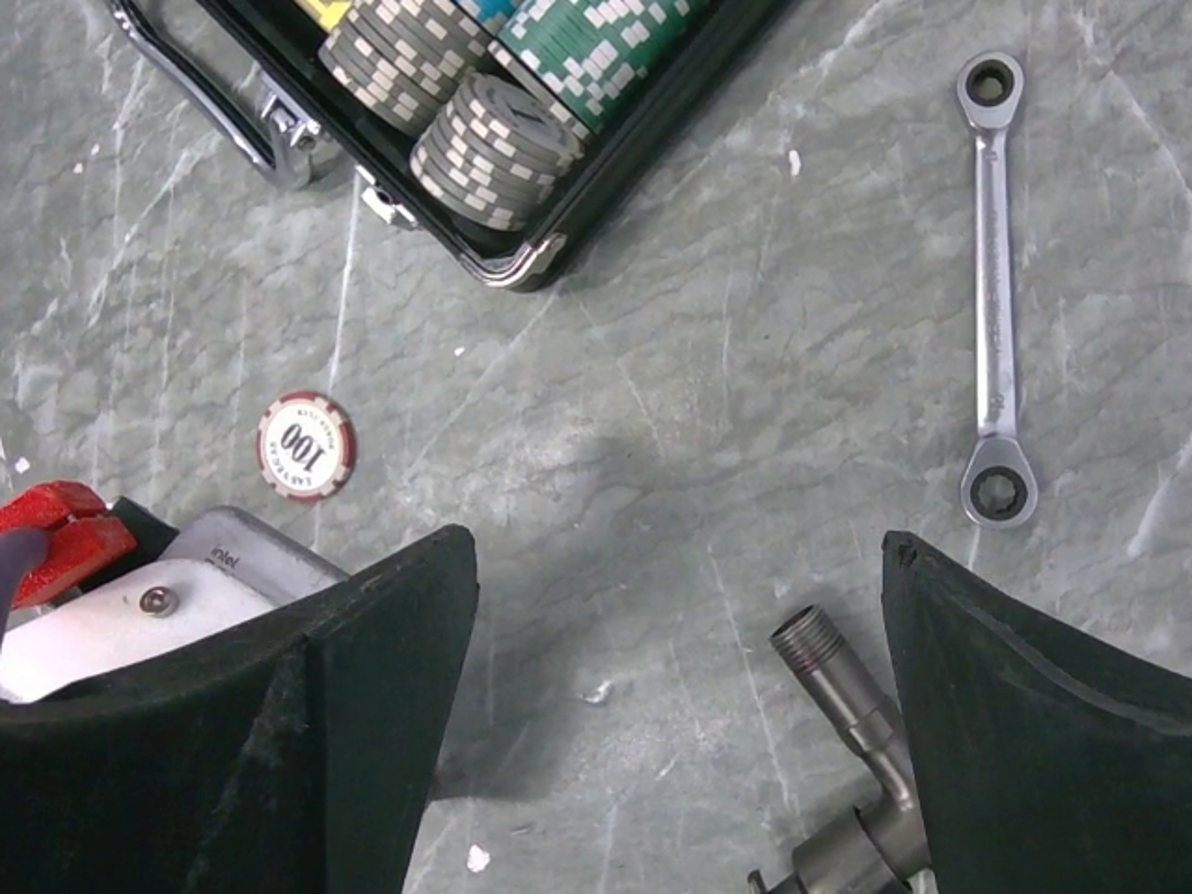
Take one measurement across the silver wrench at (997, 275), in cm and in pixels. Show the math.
Physical span ≈ 13.8 cm
Edge pixels: (997, 53), (999, 527)
Span in the image = √((999 - 997)² + (527 - 53)²) = 474 px
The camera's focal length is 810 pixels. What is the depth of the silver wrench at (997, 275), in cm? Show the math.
Distance = focal length · physical span / span in the image = 810 · 13.8 / 474 = 23.6 cm
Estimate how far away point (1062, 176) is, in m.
0.237
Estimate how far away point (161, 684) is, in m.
0.075
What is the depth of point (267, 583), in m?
0.151
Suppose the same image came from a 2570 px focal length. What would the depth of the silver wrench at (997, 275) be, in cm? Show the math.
Distance = focal length · physical span / span in the image = 2570 · 13.8 / 474 = 74.8 cm
